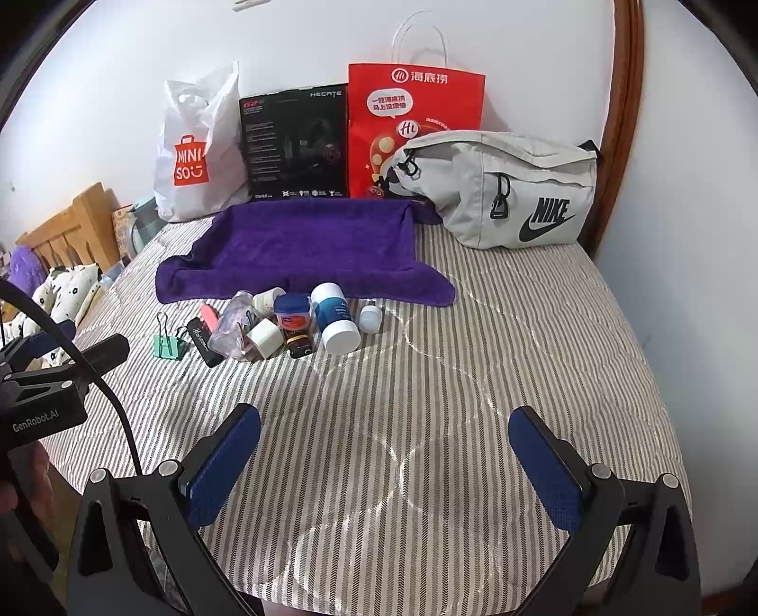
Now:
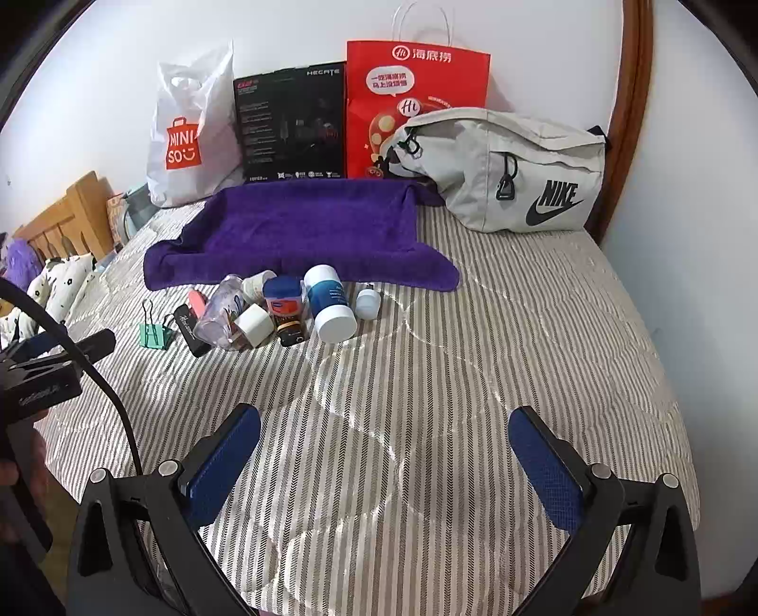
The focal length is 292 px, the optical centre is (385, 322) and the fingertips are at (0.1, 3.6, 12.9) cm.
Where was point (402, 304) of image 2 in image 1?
[402, 319]
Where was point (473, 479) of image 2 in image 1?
[468, 477]
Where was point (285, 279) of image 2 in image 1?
[294, 296]
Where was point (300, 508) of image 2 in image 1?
[309, 505]
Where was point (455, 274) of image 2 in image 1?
[451, 290]
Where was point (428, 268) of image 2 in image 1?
[425, 285]
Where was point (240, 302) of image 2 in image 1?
[252, 317]
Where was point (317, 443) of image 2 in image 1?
[325, 446]
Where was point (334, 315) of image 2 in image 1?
[340, 329]
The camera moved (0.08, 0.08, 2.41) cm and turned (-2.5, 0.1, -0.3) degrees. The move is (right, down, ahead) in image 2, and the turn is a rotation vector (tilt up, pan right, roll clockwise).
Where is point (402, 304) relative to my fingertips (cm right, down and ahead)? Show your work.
In image 1: (402, 319)
Lens distortion: small
Corrected for the turn = (402, 319) rotated by (2.5, -0.1, 0.3) degrees = (402, 306)
Parallax in y = 306 - 304 = 2 px, too small to triangulate
Estimated depth: about 29.8 cm
Right of the camera = (x - centre x) * depth / focal length = (402 - 385) * 29.8 / 292 = 1.7 cm
Down from the camera = (y - centre y) * depth / focal length = (304 - 322) * 29.8 / 292 = -1.8 cm
From the fingertips = (right, down, depth) - fingertips = (1.7, -1.8, 29.8) - (0.1, 3.6, 12.9) = (1.6, -5.4, 16.9) cm
Between the fingers? no
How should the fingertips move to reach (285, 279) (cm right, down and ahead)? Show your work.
In image 1: (294, 296)
Lens distortion: small
Corrected for the turn = (294, 296) rotated by (2.5, -0.1, 0.3) degrees = (293, 283)
Parallax in x = 293 - 285 = 8 px, too small to triangulate
Estimated depth: about 25.6 cm
Right of the camera: about -9.2 cm
Down from the camera: about -4.0 cm
From the fingertips = (right, down, depth) - fingertips = (-9.2, -4.0, 25.6) - (0.1, 3.6, 12.9) = (-9.3, -7.6, 12.7) cm
Between the fingers? no
